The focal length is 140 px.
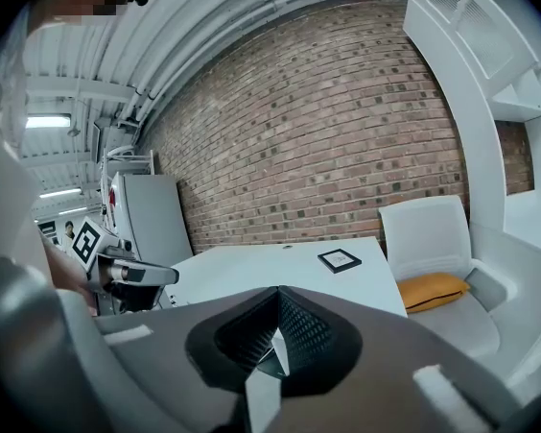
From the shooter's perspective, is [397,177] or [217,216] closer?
[397,177]

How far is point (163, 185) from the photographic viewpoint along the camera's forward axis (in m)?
1.179

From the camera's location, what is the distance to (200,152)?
1144mm

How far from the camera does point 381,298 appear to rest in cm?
26.8

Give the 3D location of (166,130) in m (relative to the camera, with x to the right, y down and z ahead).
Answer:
(-1.256, -1.021, 1.391)

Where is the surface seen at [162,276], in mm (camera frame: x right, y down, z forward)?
(-163, 88, 183)

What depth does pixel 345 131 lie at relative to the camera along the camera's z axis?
24.94 inches

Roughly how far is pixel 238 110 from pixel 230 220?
0.817 metres

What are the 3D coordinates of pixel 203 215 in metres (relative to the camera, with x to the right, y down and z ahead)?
(-0.604, -0.009, 1.262)

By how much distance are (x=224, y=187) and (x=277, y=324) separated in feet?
3.569

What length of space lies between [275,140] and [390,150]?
0.643 m

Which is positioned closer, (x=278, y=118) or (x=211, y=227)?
(x=278, y=118)

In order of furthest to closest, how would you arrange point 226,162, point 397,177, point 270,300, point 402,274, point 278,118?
point 226,162
point 278,118
point 397,177
point 402,274
point 270,300

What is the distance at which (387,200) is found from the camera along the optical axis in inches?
23.76

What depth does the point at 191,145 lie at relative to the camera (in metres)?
1.195

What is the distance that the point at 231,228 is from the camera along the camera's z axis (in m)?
1.121

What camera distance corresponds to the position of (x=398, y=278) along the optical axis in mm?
504

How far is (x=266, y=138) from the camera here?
0.850 m

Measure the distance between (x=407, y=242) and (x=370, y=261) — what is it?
27.8 cm

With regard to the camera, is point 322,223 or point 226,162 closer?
point 322,223

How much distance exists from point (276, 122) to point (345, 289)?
0.918 m

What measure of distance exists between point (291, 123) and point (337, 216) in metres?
0.601

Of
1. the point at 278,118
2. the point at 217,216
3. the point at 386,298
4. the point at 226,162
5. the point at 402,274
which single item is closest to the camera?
the point at 386,298
